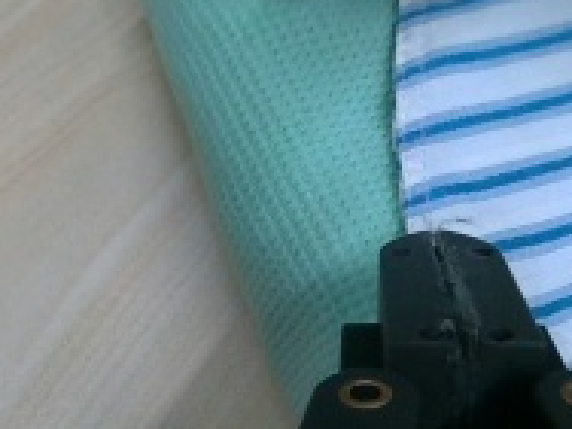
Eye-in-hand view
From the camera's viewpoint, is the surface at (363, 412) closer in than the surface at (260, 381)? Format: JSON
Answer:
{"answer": true}
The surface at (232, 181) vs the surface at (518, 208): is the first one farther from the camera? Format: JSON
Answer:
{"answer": false}
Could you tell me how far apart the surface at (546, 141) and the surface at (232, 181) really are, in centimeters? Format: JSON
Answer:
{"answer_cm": 8.3}
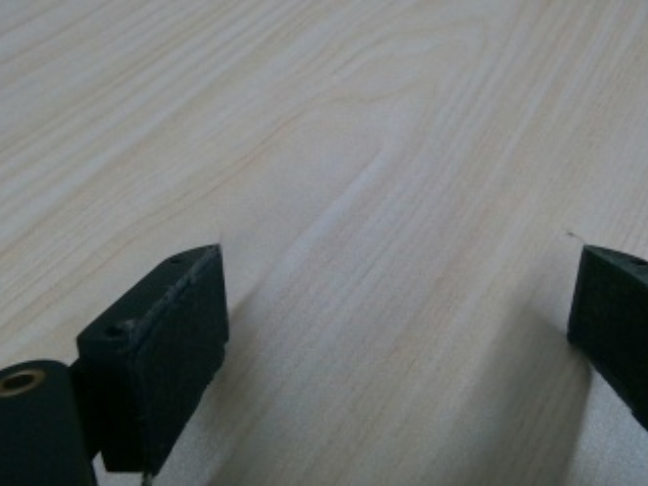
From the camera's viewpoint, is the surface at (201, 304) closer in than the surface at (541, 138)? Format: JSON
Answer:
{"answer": true}
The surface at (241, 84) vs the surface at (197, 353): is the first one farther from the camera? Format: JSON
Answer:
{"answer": true}
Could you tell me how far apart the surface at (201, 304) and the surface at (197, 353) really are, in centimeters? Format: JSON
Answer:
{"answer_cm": 0.8}
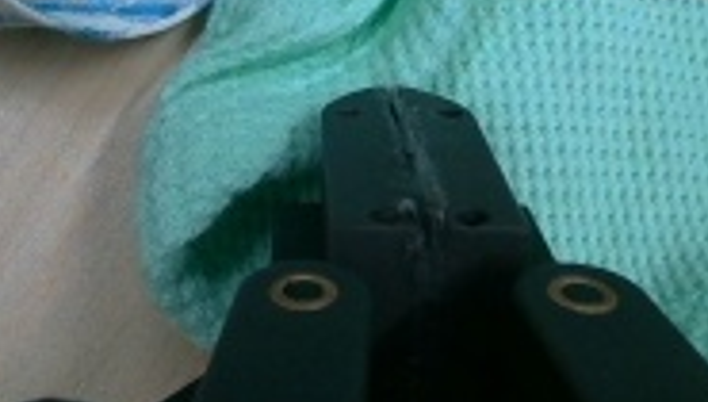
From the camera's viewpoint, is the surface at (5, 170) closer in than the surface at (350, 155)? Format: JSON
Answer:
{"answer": false}
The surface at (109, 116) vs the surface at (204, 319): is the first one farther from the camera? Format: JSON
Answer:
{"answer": true}
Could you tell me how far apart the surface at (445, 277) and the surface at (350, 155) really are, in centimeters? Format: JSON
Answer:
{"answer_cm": 1.7}
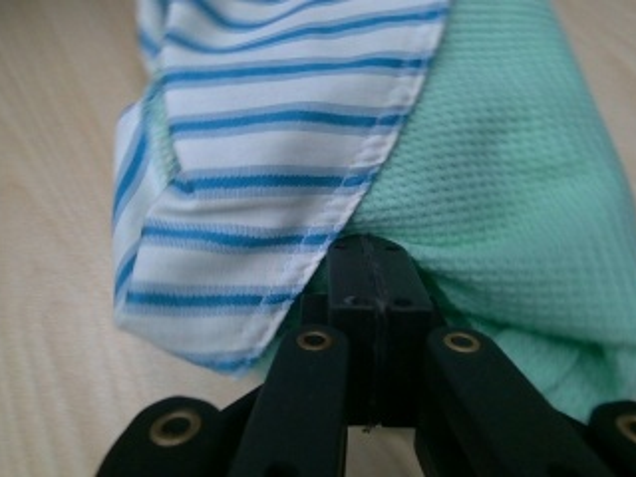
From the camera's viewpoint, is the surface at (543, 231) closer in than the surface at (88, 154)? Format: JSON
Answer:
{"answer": true}
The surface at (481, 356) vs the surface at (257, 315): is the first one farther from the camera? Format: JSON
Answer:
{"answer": false}
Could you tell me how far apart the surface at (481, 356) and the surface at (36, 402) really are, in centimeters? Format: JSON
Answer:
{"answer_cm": 11.4}
